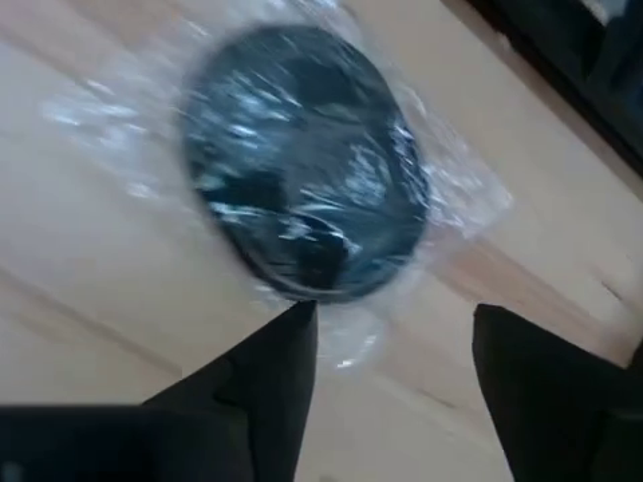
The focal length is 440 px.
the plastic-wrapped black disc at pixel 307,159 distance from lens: 15.2 cm
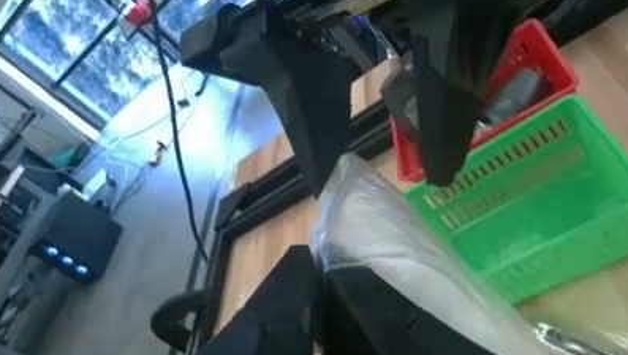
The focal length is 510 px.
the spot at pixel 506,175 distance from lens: 41.4 cm
